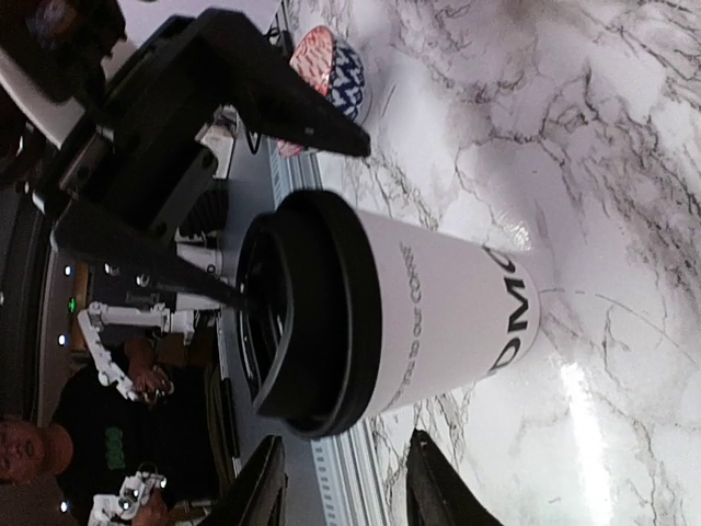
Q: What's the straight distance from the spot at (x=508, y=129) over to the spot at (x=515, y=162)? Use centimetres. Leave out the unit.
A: 2.0
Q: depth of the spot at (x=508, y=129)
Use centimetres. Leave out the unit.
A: 18.1
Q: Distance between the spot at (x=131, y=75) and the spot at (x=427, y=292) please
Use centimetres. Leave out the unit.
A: 13.4
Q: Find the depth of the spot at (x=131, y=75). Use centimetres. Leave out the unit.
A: 11.8
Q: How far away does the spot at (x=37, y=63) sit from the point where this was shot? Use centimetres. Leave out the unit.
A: 6.6
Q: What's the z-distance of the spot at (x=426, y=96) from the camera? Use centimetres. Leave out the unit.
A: 24.0
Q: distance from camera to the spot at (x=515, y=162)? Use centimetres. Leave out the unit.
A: 17.8
